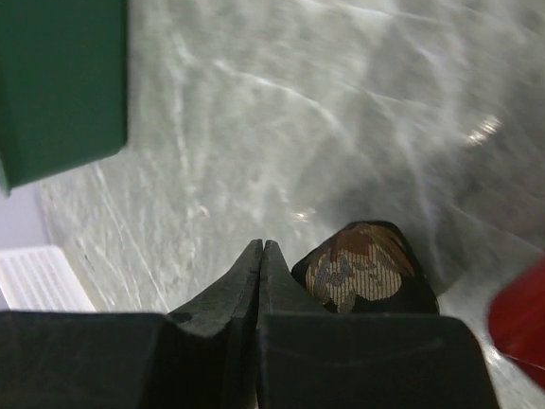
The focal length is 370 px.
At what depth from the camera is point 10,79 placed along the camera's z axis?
0.192 m

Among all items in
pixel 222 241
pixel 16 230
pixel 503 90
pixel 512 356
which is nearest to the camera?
pixel 512 356

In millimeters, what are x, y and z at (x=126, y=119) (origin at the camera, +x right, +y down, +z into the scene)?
(-105, -61, 267)

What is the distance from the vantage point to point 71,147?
24.7cm

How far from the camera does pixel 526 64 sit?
0.087m

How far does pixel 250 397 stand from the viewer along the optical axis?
0.076 meters

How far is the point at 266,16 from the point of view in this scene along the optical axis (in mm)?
141

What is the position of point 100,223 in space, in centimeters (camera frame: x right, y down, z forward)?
(-19.5, 2.2, 42.3)

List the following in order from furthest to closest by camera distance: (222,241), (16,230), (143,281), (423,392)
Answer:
(16,230), (143,281), (222,241), (423,392)

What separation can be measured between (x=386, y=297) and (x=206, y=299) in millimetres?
50

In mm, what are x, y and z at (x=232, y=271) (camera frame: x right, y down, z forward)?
(-12, 20, 109)

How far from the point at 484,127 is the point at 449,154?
0.012 meters

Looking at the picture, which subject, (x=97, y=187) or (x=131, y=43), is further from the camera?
(x=97, y=187)

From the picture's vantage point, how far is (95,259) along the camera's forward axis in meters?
0.508

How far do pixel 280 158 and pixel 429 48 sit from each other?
0.076 m

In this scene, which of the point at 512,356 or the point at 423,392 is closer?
the point at 423,392

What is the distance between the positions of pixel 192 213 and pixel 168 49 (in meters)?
0.099

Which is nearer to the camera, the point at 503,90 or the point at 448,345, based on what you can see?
the point at 448,345

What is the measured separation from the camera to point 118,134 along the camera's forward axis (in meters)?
0.270

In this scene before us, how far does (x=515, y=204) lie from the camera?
0.099 meters

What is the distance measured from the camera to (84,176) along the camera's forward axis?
40.4 cm

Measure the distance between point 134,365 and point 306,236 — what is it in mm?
138

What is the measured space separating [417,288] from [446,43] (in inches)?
2.69
